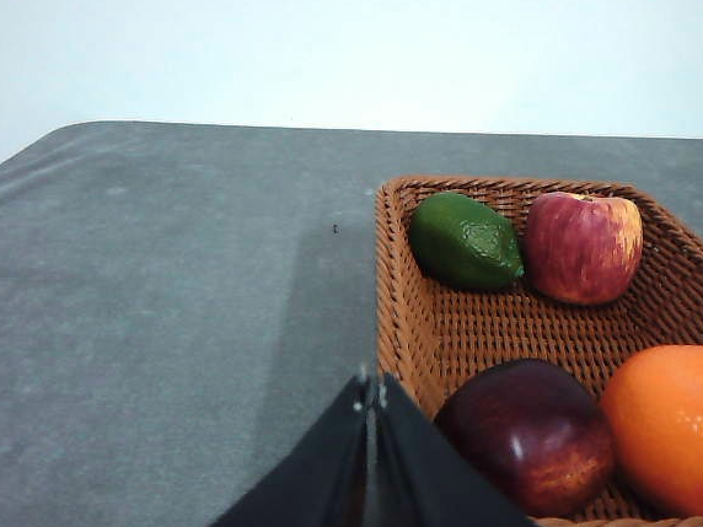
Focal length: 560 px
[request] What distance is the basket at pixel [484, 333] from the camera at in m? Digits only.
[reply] 0.337
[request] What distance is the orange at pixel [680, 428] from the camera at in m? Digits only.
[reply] 0.203
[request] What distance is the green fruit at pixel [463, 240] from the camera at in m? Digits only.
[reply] 0.350
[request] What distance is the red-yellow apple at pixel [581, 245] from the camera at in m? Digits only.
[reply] 0.325
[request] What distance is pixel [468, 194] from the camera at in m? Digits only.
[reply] 0.410
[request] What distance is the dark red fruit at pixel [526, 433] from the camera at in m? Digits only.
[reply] 0.197
